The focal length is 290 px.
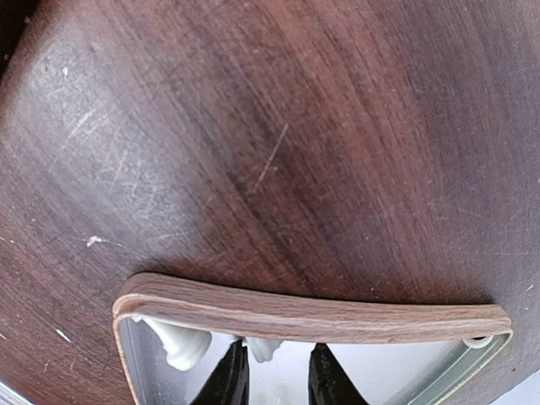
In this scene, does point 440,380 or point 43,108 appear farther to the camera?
point 440,380

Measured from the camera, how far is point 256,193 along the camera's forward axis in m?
0.071

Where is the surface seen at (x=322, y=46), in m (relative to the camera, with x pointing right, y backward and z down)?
(0.011, -0.056, -0.033)

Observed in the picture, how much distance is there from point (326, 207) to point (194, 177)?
34mm

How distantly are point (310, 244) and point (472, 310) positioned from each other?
0.272 feet

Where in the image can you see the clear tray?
[313,314]

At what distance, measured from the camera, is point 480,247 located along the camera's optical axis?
0.284 feet

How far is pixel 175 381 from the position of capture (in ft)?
0.367

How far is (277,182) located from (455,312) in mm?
90

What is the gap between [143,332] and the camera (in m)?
0.088

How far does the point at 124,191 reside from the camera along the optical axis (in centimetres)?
6.8

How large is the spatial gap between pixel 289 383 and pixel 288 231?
9.3 centimetres

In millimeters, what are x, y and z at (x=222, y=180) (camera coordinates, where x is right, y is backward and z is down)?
(-13, -69, -5)

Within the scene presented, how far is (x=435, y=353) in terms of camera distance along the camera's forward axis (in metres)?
0.117

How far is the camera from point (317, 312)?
0.269ft

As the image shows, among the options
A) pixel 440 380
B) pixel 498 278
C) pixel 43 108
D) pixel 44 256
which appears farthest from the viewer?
pixel 440 380

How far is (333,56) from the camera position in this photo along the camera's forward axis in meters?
0.057

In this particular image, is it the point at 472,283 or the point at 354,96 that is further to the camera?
the point at 472,283
